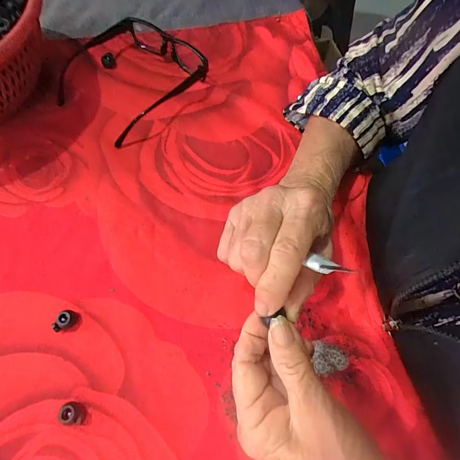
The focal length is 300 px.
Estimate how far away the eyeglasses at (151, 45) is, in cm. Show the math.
Edges: (60, 105), (158, 27)
True size: about 15.1 cm
Size in the image = sqrt((158 - 60)^2 + (105 - 27)^2) = 125 px
Depth = focal length * true size / size in the image = 300 * 15.1 / 125 = 36.2 cm
